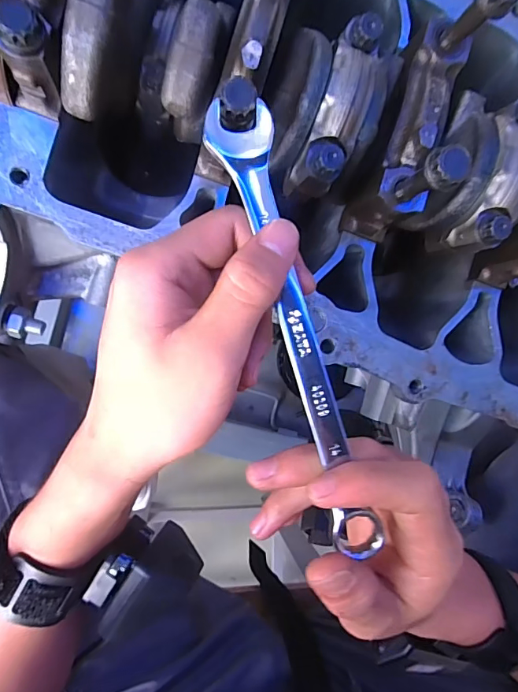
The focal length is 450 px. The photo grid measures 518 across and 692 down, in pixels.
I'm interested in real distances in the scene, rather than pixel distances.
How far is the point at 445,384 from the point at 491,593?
12.2 cm

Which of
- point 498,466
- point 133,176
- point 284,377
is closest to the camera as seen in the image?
point 133,176

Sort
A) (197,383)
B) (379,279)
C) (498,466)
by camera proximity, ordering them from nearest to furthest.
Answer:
(197,383) < (379,279) < (498,466)

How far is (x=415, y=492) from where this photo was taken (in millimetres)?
162

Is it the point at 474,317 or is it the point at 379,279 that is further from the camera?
the point at 379,279

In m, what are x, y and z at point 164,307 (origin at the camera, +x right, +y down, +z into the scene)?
(-0.034, -0.014, 0.162)

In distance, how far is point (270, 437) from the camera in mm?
768

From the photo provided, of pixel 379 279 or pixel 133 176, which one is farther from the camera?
pixel 379 279

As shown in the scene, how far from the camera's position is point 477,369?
0.274m

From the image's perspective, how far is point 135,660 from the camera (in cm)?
34.5

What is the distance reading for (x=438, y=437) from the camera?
1.229ft

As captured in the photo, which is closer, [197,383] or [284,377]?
[197,383]

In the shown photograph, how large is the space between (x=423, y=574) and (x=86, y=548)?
0.148m

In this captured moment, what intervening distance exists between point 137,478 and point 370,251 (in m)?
0.171

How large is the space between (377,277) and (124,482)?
0.259 metres

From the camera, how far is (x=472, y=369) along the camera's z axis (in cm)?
27.2

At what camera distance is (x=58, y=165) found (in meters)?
0.288

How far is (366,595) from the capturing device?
0.169 metres

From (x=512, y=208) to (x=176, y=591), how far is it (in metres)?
0.381

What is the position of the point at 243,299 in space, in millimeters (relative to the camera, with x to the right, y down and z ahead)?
(-5, -16, 155)

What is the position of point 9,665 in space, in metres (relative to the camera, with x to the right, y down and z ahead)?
(-0.120, 0.154, 0.216)

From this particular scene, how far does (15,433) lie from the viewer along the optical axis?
0.285 metres

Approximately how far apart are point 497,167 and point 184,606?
402mm
